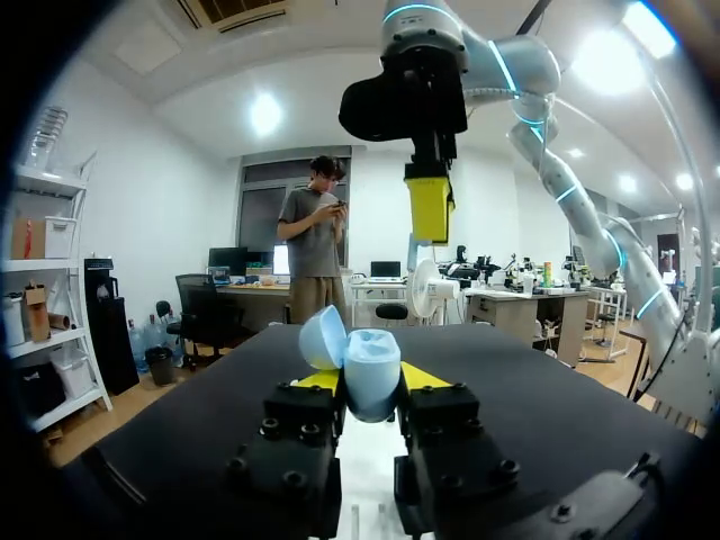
Checking point 239,97 against the case at 362,371, the one with less depth is the case at 362,371.
Point 347,151 sits 9.1 feet from the camera.
From where the picture was taken, point 226,293 is about 6.7 feet away.
